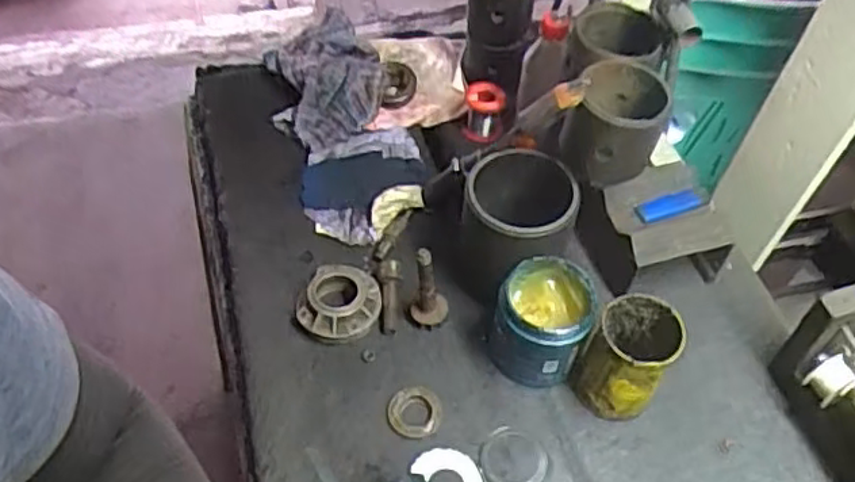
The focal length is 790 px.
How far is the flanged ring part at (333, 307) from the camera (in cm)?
82.3
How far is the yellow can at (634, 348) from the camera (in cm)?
74.8
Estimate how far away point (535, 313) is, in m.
0.73
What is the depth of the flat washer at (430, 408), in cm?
76.1
